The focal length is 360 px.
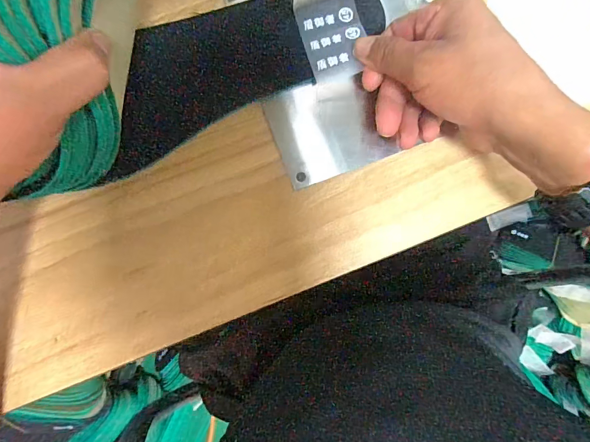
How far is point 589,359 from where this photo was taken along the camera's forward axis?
2.830 ft

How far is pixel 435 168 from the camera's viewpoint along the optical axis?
264 millimetres

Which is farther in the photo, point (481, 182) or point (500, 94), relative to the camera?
point (481, 182)

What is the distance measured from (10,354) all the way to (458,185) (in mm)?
331

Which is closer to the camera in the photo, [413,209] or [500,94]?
[500,94]

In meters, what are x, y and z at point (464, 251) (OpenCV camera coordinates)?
(0.213, 0.038, 0.452)

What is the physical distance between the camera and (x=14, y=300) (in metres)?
0.25

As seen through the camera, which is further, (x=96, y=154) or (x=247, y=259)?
(x=247, y=259)

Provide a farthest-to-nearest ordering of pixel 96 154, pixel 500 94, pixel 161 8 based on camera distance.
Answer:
pixel 161 8
pixel 96 154
pixel 500 94

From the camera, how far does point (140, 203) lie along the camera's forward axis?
258 mm

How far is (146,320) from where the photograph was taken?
0.26 m

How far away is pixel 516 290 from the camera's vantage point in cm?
46.1

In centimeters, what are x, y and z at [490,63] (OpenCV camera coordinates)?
(10.0, -8.1, 18.1)

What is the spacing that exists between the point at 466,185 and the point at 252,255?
16.6 cm

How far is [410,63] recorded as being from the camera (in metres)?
0.20

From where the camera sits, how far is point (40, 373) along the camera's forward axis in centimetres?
25.2

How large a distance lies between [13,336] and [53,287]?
41 mm

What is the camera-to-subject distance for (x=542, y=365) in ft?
3.06

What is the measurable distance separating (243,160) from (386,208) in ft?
0.35

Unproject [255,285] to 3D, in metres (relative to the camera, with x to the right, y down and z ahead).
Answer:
(-0.028, 0.046, 0.265)

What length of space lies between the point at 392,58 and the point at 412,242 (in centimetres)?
12.5

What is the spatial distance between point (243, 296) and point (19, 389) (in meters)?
0.16

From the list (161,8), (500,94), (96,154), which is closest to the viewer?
(500,94)
